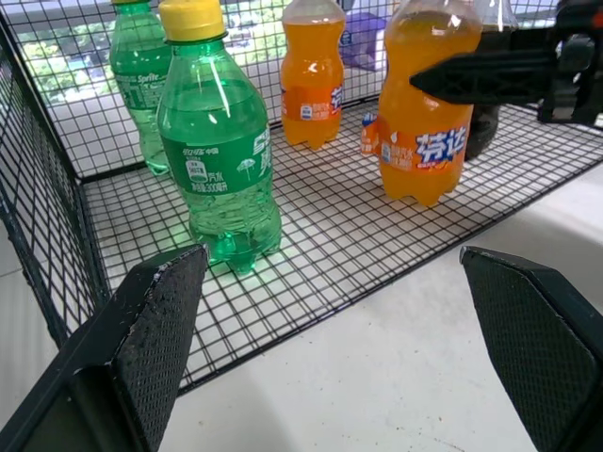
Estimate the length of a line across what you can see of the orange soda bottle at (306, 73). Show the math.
Real size ≈ 6.0 cm
Endpoints: (281, 73), (343, 75)
Apparent size = √((343 − 281)² + (75 − 73)²) = 62 px
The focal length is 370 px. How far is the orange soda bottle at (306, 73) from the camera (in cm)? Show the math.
Depth = focal length × real size ÷ apparent size = 370 × 6.0 ÷ 62 = 35.8 cm
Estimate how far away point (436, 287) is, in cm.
24.1
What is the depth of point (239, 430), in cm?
17.9
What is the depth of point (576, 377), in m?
0.061
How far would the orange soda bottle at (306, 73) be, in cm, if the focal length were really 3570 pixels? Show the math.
Depth = focal length × real size ÷ apparent size = 3570 × 6.0 ÷ 62 = 345.5 cm
